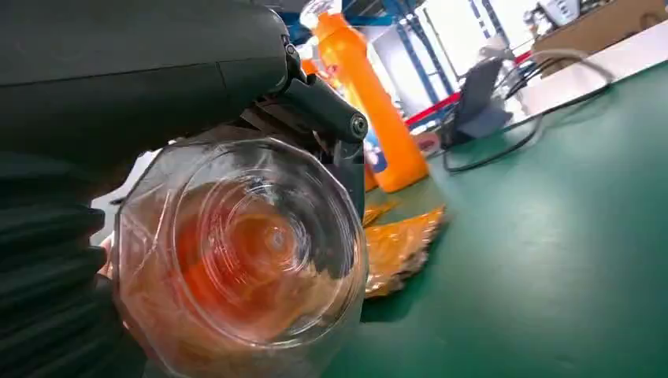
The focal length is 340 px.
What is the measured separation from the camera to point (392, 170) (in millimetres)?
424

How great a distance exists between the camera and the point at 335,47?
42.8 centimetres

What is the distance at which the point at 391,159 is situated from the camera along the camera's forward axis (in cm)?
42.4

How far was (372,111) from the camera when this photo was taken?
0.42 m

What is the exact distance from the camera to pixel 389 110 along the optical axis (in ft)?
1.40

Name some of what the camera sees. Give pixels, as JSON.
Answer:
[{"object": "standing bottles", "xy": [363, 102]}]
